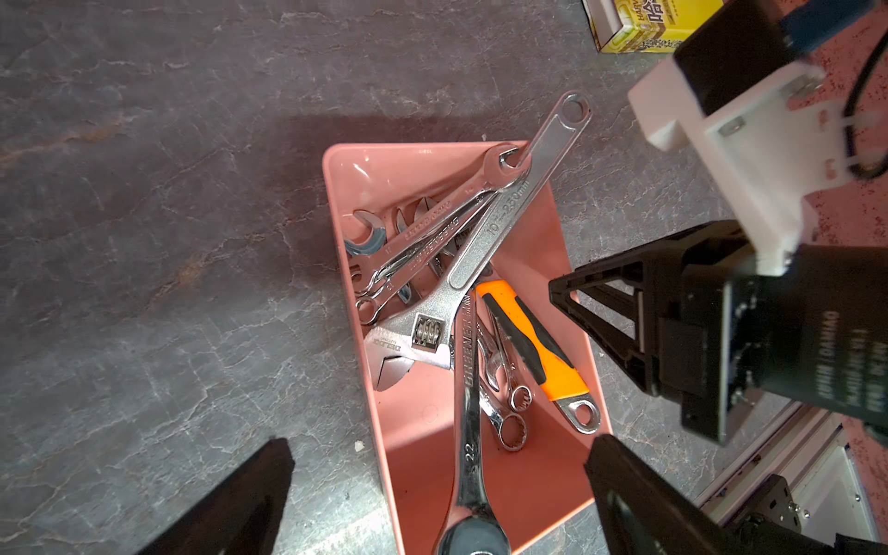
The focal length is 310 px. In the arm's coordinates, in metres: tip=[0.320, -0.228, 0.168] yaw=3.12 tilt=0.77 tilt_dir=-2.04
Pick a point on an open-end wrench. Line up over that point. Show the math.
Open-end wrench: pixel (473, 533)
Going straight down, the gripper lands at: (361, 387)
Offset right in the picture ≈ 0.046 m
Offset up in the picture ≈ -0.060 m
Picture right, in the arm's axes = (cos(yaw), sin(yaw)) = (cos(3.12), sin(3.12)) = (-1.000, 0.022)
Picture up, in the arm's axes = (-sin(yaw), cos(yaw)) = (-0.022, -1.000)
Move = offset right × picture right + offset up × picture up = 0.046 × (-1.000, 0.022) + (-0.060) × (-0.022, -1.000) = (-0.045, 0.061) m
New position = tip + move = (0.320, -0.228) + (-0.045, 0.061) = (0.275, -0.167) m
Length of the move = √((-0.045)² + 0.061²) = 0.076 m
Lined up already (within 0.02 m)? 0.076 ≥ 0.02, so no
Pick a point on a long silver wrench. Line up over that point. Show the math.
Long silver wrench: pixel (411, 334)
Going straight down, the gripper lands at: (361, 387)
Offset right in the picture ≈ 0.029 m
Offset up in the picture ≈ 0.038 m
Picture right, in the arm's axes = (cos(yaw), sin(yaw)) = (cos(3.12), sin(3.12)) = (-1.000, 0.022)
Picture up, in the arm's axes = (-sin(yaw), cos(yaw)) = (-0.022, -1.000)
Move = offset right × picture right + offset up × picture up = 0.029 × (-1.000, 0.022) + 0.038 × (-0.022, -1.000) = (-0.030, -0.037) m
New position = tip + move = (0.320, -0.228) + (-0.030, -0.037) = (0.290, -0.265) m
Length of the move = √((-0.030)² + (-0.037)²) = 0.048 m
Lined up already (within 0.02 m)? 0.048 ≥ 0.02, so no
